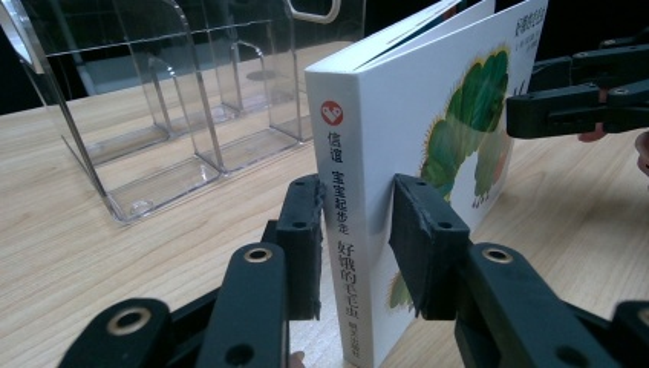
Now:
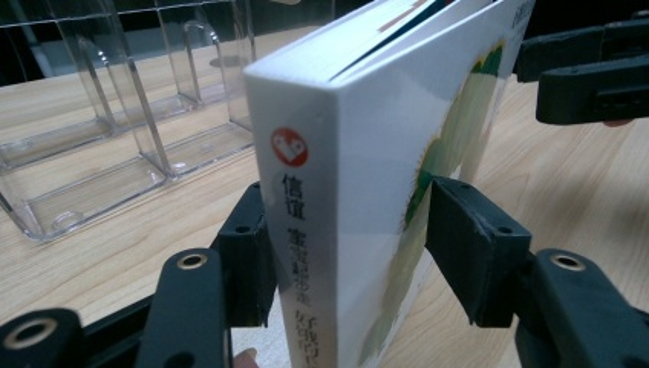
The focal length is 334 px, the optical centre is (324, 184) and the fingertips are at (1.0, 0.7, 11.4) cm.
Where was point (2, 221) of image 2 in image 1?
[90, 208]
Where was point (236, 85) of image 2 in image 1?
[273, 95]
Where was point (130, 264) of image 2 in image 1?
[196, 242]
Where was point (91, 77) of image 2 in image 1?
[154, 88]
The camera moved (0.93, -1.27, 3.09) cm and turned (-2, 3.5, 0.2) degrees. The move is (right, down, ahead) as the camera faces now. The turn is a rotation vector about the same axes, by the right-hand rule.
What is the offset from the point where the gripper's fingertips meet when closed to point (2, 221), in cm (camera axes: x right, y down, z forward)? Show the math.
In image 1: (90, 208)
Lens distortion: small
Without the rotation = (90, 208) rotated by (2, -3.5, -0.2) degrees = (59, 198)
Disparity in x = 59 - 2 = 57 px
Pixels from centre = 59 - 324 = -265 px
Depth = (focal length * move right - pixels from centre * move ahead) / disparity = (334 * 0.93 - (-265) * 3.09) / 57 = (310.62 - (-818.85)) / 57 = 1129.47 / 57 = 19.8 cm
Right of the camera ≈ -19.3 cm
Down from the camera ≈ 2.2 cm
Offset = (right, down, depth) - fingertips = (-19.3, 2.2, 19.8) - (1.0, 0.7, 11.4) = (-20.3, 1.5, 8.4) cm
Between the fingers? no
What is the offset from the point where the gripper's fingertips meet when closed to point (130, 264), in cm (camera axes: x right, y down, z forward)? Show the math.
In image 1: (196, 242)
Lens distortion: small
Without the rotation = (196, 242) rotated by (2, -3.5, -0.2) degrees = (173, 232)
Disparity in x = 173 - 130 = 43 px
Pixels from centre = 173 - 324 = -151 px
Depth = (focal length * move right - pixels from centre * move ahead) / disparity = (334 * 0.93 - (-151) * 3.09) / 43 = (310.62 - (-466.59)) / 43 = 777.21 / 43 = 18.1 cm
Right of the camera = (x - centre x) * depth / focal length = (130 - 324) * 18.1 / 334 = -10.5 cm
Down from the camera = (y - centre y) * depth / focal length = (264 - 184) * 18.1 / 334 = 4.3 cm
Offset = (right, down, depth) - fingertips = (-10.5, 4.3, 18.1) - (1.0, 0.7, 11.4) = (-11.5, 3.6, 6.7) cm
Between the fingers? no
